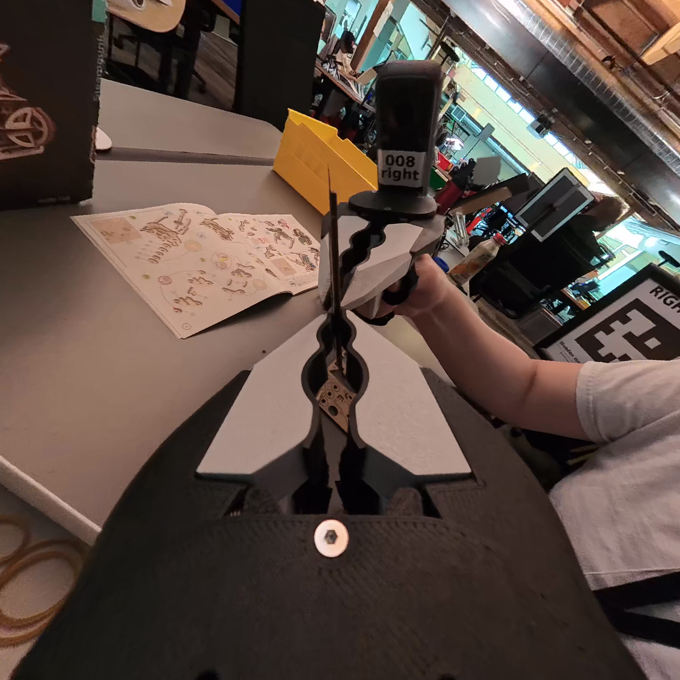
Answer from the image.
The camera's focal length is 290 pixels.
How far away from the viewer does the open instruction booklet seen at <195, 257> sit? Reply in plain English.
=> It's roughly 27.3 cm from the lens.
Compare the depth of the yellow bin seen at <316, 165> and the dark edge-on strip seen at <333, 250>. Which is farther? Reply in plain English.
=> The yellow bin is further.
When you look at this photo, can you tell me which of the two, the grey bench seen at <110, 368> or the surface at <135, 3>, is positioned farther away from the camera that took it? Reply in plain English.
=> The surface at <135, 3> lies farther out.
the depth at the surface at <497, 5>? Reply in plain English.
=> About 432.0 cm from the camera.
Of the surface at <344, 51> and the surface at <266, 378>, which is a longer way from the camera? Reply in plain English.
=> The surface at <344, 51> is more distant.
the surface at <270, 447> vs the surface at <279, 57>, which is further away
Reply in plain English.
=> The surface at <279, 57>, by depth.
